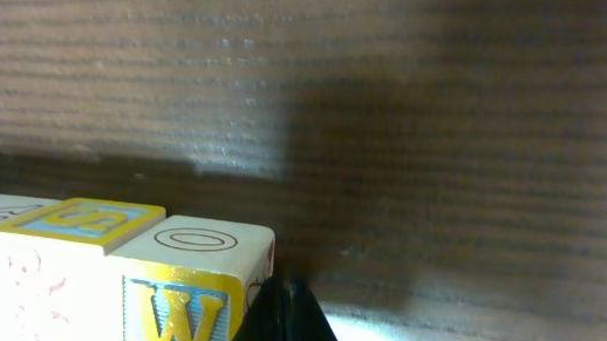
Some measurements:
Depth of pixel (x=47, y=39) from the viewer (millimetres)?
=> 99
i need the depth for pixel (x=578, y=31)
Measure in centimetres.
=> 8.4
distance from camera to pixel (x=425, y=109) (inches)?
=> 3.5
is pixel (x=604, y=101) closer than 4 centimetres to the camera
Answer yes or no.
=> no
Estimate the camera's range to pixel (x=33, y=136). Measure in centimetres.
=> 10.4
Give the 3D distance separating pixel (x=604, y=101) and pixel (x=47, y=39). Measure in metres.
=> 0.137
